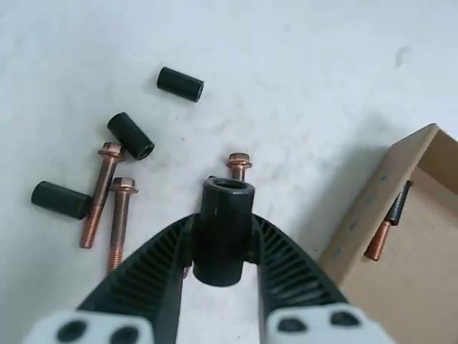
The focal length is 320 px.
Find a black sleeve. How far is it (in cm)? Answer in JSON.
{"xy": [224, 233], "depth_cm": 11.8}
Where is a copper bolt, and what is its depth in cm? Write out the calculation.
Pixel: (240, 167)
Endpoints: (228, 162), (247, 168)
Apparent span = √((247 − 228)² + (168 − 162)²) = 20 px
True span ≈ 1.5 cm
Distance from the camera = focal length × true span ÷ apparent span = 320 × 1.5 ÷ 20 = 24.0 cm
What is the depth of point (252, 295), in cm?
23.7
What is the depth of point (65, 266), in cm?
22.7
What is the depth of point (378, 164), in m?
0.27
